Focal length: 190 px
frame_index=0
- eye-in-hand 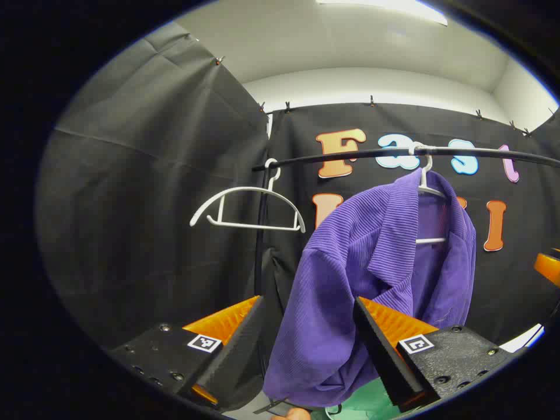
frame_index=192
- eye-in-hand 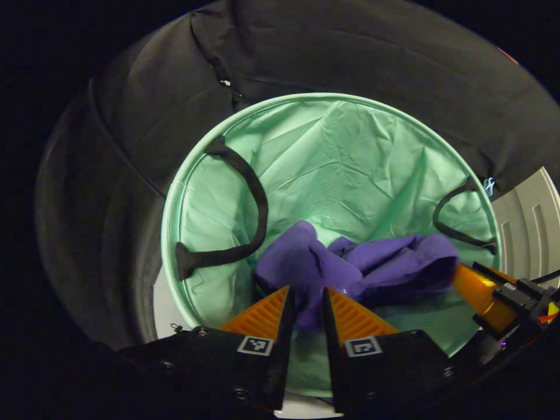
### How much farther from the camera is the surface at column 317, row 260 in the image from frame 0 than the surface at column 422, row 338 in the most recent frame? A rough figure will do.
145 mm

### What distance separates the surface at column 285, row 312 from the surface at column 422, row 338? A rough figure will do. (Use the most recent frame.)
85 mm

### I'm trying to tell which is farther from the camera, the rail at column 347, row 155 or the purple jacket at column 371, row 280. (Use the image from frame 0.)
the rail

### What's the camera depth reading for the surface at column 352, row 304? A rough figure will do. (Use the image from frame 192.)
103 mm

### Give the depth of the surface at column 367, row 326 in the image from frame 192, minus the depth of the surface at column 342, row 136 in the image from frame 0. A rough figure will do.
-810 mm

